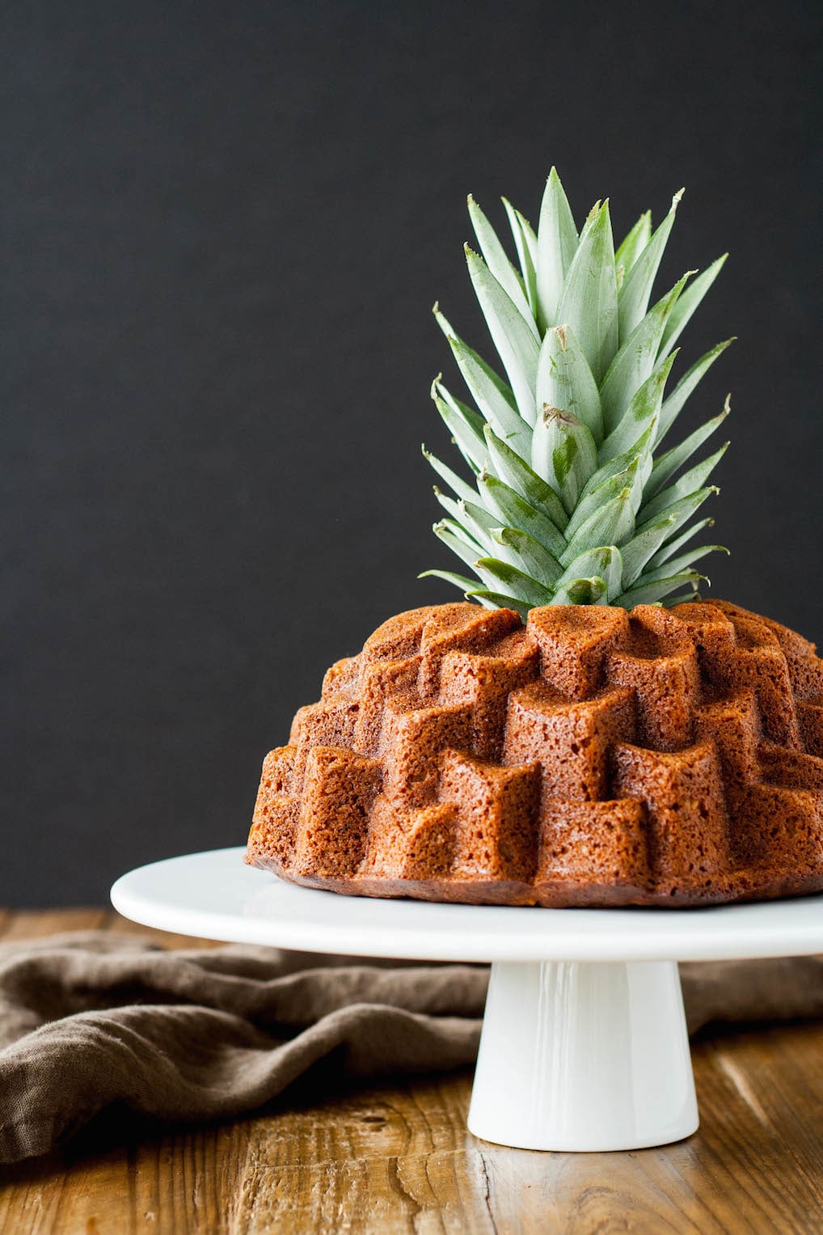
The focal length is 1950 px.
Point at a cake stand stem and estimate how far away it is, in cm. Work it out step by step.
Position in the image: (583, 1057)
Endpoints: (479, 1065), (689, 1052)
Span in the image = sqrt((689 - 479)^2 + (1065 - 1052)^2) = 210 px
Physical span: about 7.5 cm
Depth = focal length * physical span / span in the image = 1950 * 7.5 / 210 = 69.6 cm
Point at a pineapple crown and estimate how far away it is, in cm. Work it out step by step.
Position in the image: (575, 420)
Endpoints: (553, 168), (575, 602)
Span in the image = sqrt((575 - 553)^2 + (602 - 168)^2) = 435 px
Physical span: about 15.8 cm
Depth = focal length * physical span / span in the image = 1950 * 15.8 / 435 = 70.8 cm
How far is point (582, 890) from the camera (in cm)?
61.8
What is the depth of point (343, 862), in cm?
66.0
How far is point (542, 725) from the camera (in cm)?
64.1
